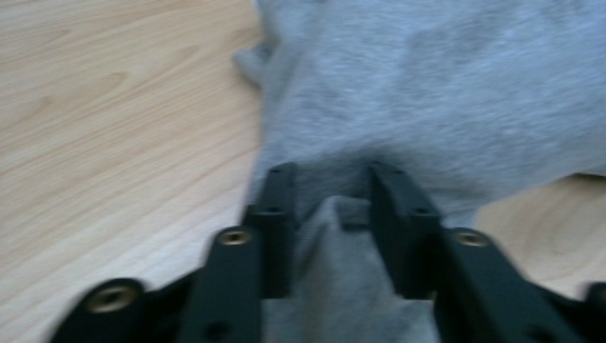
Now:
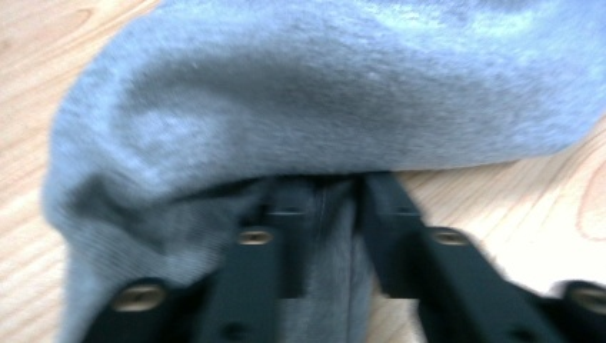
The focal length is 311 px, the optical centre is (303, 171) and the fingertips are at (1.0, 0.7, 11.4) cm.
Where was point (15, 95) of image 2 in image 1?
[56, 147]
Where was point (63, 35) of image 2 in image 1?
[100, 94]
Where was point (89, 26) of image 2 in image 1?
[123, 88]
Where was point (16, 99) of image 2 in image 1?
[57, 150]
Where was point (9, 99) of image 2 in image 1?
[51, 150]
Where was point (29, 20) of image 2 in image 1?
[67, 81]
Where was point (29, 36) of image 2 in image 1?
[69, 94]
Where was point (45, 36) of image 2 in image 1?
[84, 95]
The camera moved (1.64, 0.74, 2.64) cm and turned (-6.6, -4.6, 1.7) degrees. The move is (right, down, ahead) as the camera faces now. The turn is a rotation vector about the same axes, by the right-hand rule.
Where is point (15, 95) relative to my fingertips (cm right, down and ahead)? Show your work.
Same point in image 1: (56, 147)
Lens distortion: small
Without the rotation = (56, 147) rotated by (6.6, 4.6, -1.7) degrees = (90, 120)
Shift in x = 90 - 15 = 75 px
Pixels from centre = 90 - 303 = -213 px
Depth = (focal length * move right - pixels from centre * move ahead) / shift = (311 * 1.64 - (-213) * 2.64) / 75 = (510.04 - (-562.32)) / 75 = 1072.36 / 75 = 14.3 cm
Right of the camera ≈ -13.4 cm
Down from the camera ≈ -3.6 cm
From the fingertips = (right, down, depth) - fingertips = (-13.4, -3.6, 14.3) - (1.0, 0.7, 11.4) = (-14.4, -4.3, 2.9) cm
If I closed now, would that point be between the fingertips? no
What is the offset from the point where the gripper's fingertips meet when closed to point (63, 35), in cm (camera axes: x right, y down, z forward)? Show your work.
Same point in image 1: (100, 94)
Lens distortion: small
Without the rotation = (100, 94) rotated by (6.6, 4.6, -1.7) degrees = (125, 65)
Shift in x = 125 - 63 = 62 px
Pixels from centre = 125 - 303 = -178 px
Depth = (focal length * move right - pixels from centre * move ahead) / shift = (311 * 1.64 - (-178) * 2.64) / 62 = (510.04 - (-469.92)) / 62 = 979.96 / 62 = 15.8 cm
Right of the camera = (x - centre x) * depth / focal length = (63 - 303) * 15.8 / 311 = -12.2 cm
Down from the camera = (y - centre y) * depth / focal length = (35 - 171) * 15.8 / 311 = -6.9 cm
From the fingertips = (right, down, depth) - fingertips = (-12.2, -6.9, 15.8) - (1.0, 0.7, 11.4) = (-13.2, -7.6, 4.4) cm
If I closed now, would that point be between the fingertips? no
